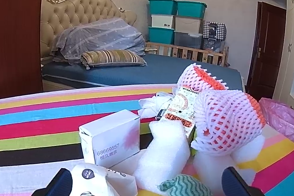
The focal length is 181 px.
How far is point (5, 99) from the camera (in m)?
0.466
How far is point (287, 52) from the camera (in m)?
1.993
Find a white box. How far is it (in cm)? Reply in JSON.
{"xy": [113, 140], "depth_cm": 24.9}
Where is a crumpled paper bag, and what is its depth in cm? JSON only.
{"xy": [101, 194], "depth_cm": 16.8}
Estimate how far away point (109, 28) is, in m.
1.935
